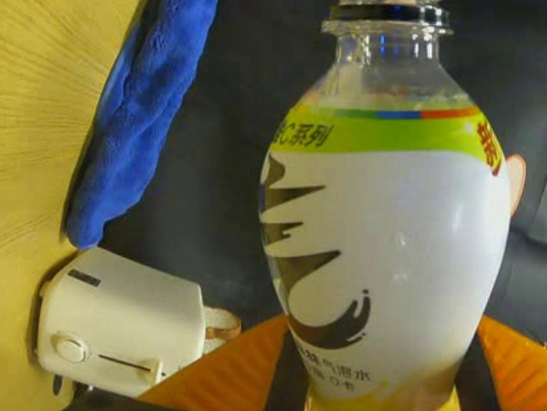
Operator: What's the length of the vector from the spot at pixel [216, 275] to the spot at pixel [221, 49]? [cm] Format: JSON
Robot: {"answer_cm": 40.1}
Operator: Is it the case that the spot at pixel [203, 236] is closer to the camera than the spot at pixel [488, 407]? Format: JSON
Robot: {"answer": false}
Operator: Compute the depth of the spot at pixel [265, 139] in camera coordinates. [cm] Format: JSON
Robot: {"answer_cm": 65.8}
Operator: The spot at pixel [221, 49] vs the spot at pixel [452, 300], which is nearer the lens? Format: JSON
Robot: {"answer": "spot at pixel [452, 300]"}
Operator: Can you measure the spot at pixel [265, 139] to the spot at pixel [452, 300]? [cm] Format: JSON
Robot: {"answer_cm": 59.2}
Operator: Range to the spot at pixel [203, 149]? [cm] Format: JSON
Robot: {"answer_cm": 65.1}
